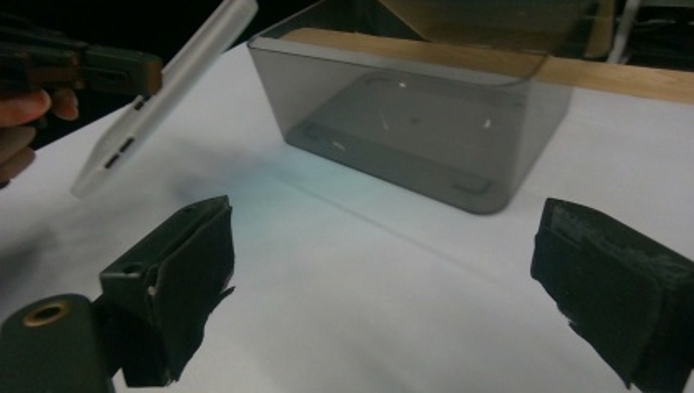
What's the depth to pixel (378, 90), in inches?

9.0 in from the camera.

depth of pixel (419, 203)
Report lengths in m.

The camera is 0.264 m from pixel (419, 203).

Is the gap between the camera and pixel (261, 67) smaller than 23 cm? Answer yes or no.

no

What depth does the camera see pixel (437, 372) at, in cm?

Pixel (437, 372) sits about 17.9 cm away.

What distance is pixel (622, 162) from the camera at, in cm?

About 25.6 cm.

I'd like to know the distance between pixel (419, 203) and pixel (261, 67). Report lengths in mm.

The distance is about 174 mm.

